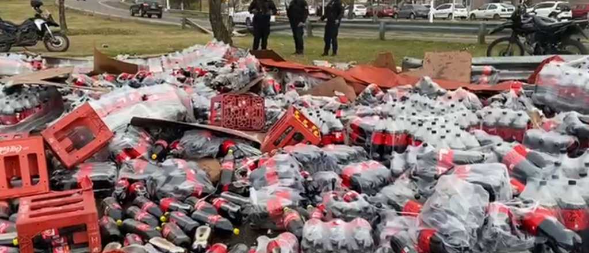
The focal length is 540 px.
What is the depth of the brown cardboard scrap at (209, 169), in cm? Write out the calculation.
Opposite edges: (200, 159), (218, 180)
True size: about 22.1 cm
Size in pixels = sqrt((218 - 200)^2 + (180 - 159)^2) = 28 px
Depth = focal length * true size / size in pixels = 540 * 22.1 / 28 = 426.2 cm
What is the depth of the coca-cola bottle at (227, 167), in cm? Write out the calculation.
Opposite edges: (229, 149), (225, 191)
True size: about 32.7 cm
Size in pixels = sqrt((229 - 225)^2 + (191 - 149)^2) = 42 px
Depth = focal length * true size / size in pixels = 540 * 32.7 / 42 = 420.4 cm
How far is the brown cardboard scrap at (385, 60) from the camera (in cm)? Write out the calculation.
Opposite edges: (371, 63), (395, 63)
True size: about 33.9 cm
Size in pixels = 395 - 371 = 24 px
Depth = focal length * true size / size in pixels = 540 * 33.9 / 24 = 762.8 cm
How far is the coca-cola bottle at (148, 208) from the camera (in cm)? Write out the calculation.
Opposite edges: (134, 198), (163, 214)
True size: about 22.3 cm
Size in pixels = sqrt((163 - 134)^2 + (214 - 198)^2) = 33 px
Depth = focal length * true size / size in pixels = 540 * 22.3 / 33 = 364.9 cm
